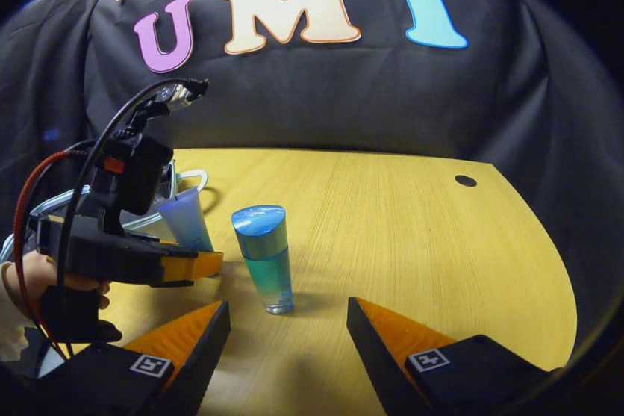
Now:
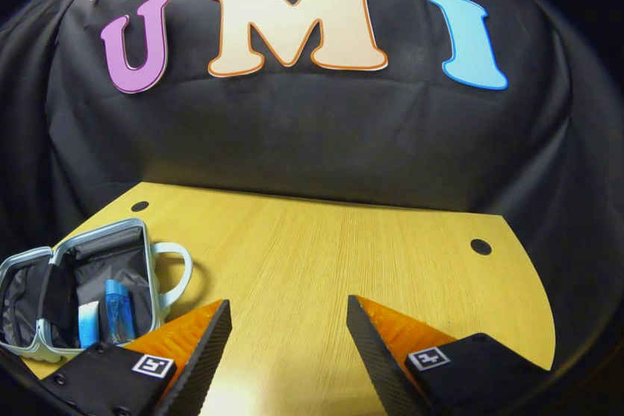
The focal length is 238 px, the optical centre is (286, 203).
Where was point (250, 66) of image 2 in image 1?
[256, 45]
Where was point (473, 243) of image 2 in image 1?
[458, 178]
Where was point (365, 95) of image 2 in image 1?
[345, 60]
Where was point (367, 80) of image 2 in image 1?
[347, 49]
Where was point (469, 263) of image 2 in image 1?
[452, 191]
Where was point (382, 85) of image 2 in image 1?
[359, 52]
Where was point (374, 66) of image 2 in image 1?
[350, 38]
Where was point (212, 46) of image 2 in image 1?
[227, 33]
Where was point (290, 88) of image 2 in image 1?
[287, 59]
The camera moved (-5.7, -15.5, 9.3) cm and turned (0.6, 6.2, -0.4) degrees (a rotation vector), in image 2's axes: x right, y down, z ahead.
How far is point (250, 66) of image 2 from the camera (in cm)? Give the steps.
Same point in image 1: (256, 45)
Lens distortion: too large to triangulate
Estimated depth ≈ 39.9 cm
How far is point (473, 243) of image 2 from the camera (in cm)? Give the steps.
Same point in image 1: (458, 178)
Lens distortion: too large to triangulate
Estimated depth ≈ 39.6 cm
